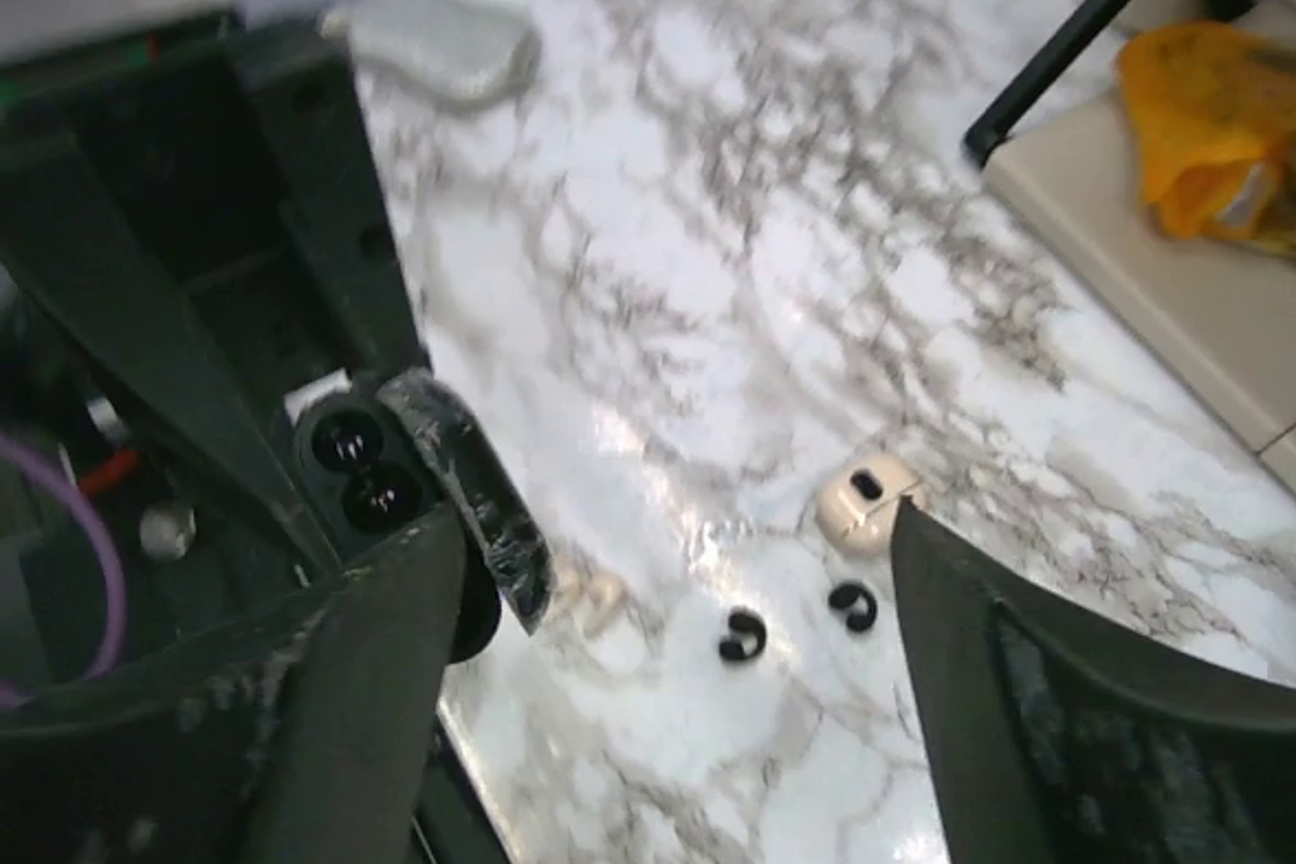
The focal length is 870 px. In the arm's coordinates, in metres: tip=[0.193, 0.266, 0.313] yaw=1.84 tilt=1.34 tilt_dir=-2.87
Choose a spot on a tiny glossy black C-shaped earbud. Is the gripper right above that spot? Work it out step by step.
Tiny glossy black C-shaped earbud: pixel (848, 592)
Where the gripper would land: (717, 740)
Gap right in the image ≈ 0.068 m
Gap up in the image ≈ 0.068 m
Image right, in the arm's axes = (cos(yaw), sin(yaw)) = (cos(1.84), sin(1.84)) = (-0.266, 0.964)
Image up, in the arm's axes = (-sin(yaw), cos(yaw)) = (-0.964, -0.266)
Move = gap right × image right + gap up × image up = 0.068 × (-0.266, 0.964) + 0.068 × (-0.964, -0.266) = (-0.084, 0.047) m
Goal = tip + move = (0.193, 0.266) + (-0.084, 0.047) = (0.109, 0.313) m
Distance to move = √((-0.084)² + 0.047²) = 0.096 m
Lined up (within 0.02 m)? 0.096 ≥ 0.02, so no
